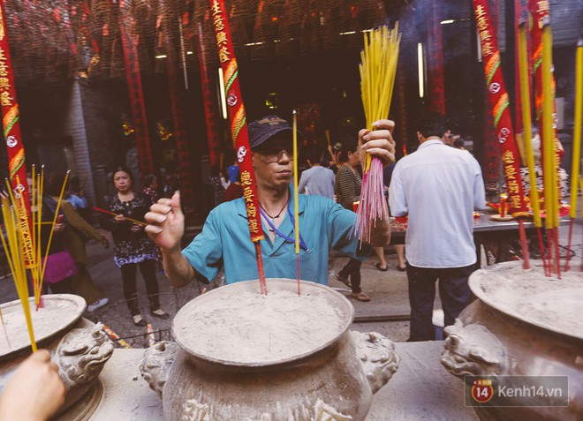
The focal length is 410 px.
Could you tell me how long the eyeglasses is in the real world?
approx. 0.12 meters

